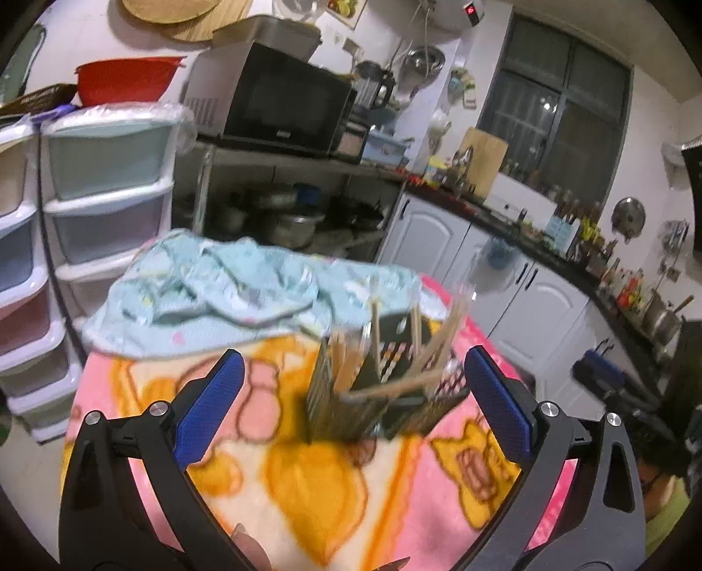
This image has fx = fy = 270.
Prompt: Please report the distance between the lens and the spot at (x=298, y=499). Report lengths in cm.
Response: Approx. 21.0 centimeters.

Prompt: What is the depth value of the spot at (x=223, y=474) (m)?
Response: Approx. 0.206 meters.

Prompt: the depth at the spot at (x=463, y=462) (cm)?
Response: Approx. 29.8 centimeters.

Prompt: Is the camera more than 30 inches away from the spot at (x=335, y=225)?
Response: Yes.

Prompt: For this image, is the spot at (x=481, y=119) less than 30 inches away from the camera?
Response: No.

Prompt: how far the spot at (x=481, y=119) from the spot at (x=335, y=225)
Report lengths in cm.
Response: Approx. 139.3 centimeters.

